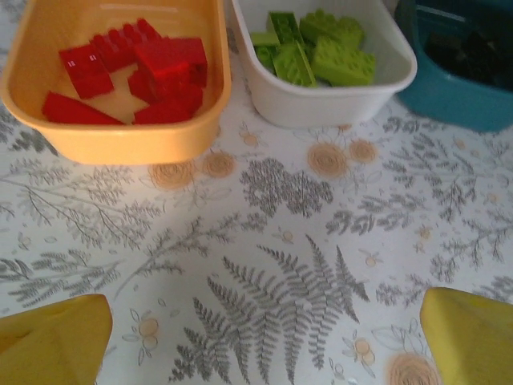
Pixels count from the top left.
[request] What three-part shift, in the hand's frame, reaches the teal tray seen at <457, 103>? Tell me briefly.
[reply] Move the gripper 201 millimeters to the right, 16 millimeters up and 257 millimeters forward.
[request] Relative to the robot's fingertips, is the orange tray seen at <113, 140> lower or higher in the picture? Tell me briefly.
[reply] The orange tray seen at <113, 140> is higher in the picture.
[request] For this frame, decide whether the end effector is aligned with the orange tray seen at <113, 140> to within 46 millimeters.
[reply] no
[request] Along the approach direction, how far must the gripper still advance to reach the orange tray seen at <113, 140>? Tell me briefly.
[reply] 146 millimeters.
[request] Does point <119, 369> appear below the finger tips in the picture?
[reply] Yes.
